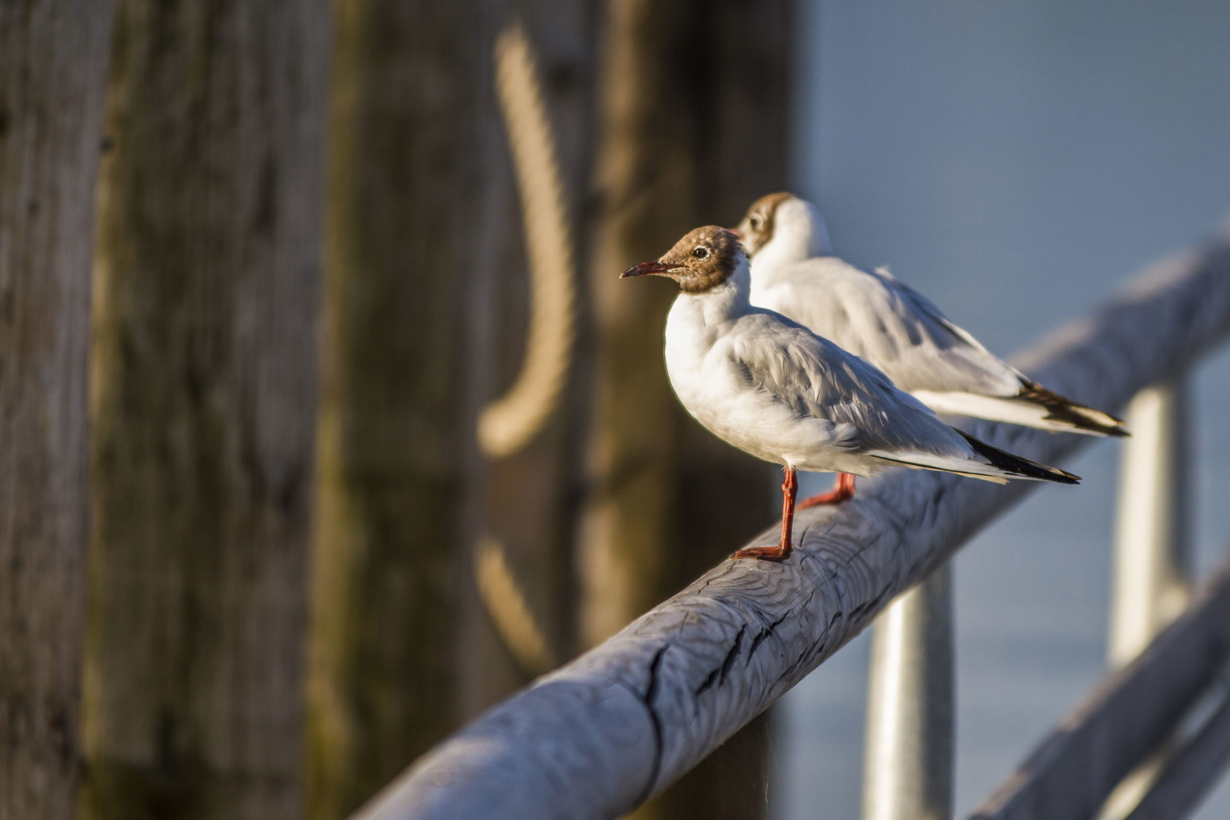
Identify the one closer to the camera: the seagull near column 796, row 388 or the wooden post near column 1151, row 523.
A) the wooden post B) the seagull
=> B)
What's the camera-distance offset of pixel column 395, row 90 beyond pixel column 56, row 596?
A) 1.4 feet B) 2.8 feet
=> B)
Pixel column 636, row 205 vs pixel column 387, row 563: is the first one nearer the camera?
A) Yes B) No
=> B)
How far is it from pixel column 56, row 596 over to the seagull near column 796, row 388?
A) 2.0 feet B) 9.8 feet C) 0.9 feet D) 4.5 feet
=> A)
Tell me how far it is between the wooden post near column 1151, row 523 and pixel column 636, row 205.
A) 5.8 feet B) 3.0 feet
=> B)
